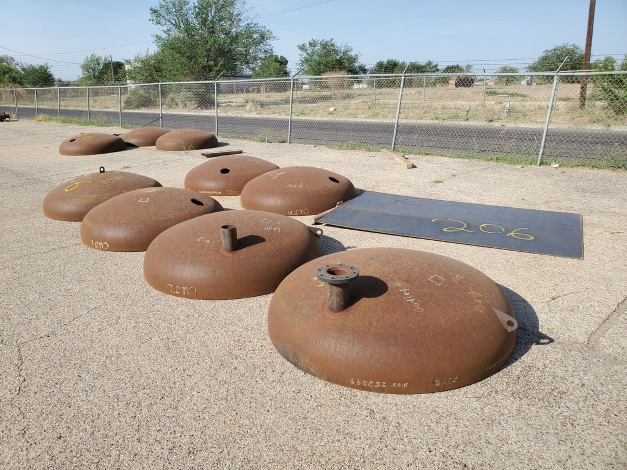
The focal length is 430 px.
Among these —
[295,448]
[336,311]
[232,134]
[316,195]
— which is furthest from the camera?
[232,134]

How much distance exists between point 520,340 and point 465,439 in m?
1.28

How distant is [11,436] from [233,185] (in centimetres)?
569

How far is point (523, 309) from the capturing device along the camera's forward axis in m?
3.87

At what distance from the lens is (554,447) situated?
2357 mm

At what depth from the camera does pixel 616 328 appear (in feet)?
11.7

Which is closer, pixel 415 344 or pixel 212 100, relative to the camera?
pixel 415 344

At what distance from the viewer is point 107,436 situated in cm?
245

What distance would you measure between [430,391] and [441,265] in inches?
39.8

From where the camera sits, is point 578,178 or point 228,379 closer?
point 228,379

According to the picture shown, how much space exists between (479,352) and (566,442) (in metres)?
0.64

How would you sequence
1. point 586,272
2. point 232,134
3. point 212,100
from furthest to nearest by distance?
point 212,100 > point 232,134 > point 586,272

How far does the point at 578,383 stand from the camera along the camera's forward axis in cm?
288

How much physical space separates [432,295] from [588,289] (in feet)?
7.53

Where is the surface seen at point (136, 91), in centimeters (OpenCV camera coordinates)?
(-1546, -1253, 3759)

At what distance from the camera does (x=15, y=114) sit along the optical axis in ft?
102

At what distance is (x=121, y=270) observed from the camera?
4789 millimetres

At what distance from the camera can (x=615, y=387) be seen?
284 cm

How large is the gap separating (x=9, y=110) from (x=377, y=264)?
143 feet

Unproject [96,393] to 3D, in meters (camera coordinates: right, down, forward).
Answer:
(-1.42, 1.03, 2.81)

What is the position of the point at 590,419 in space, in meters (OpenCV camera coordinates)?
(1.65, 1.10, 2.56)

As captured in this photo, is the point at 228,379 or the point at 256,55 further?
the point at 256,55

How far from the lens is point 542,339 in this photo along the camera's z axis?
339 cm
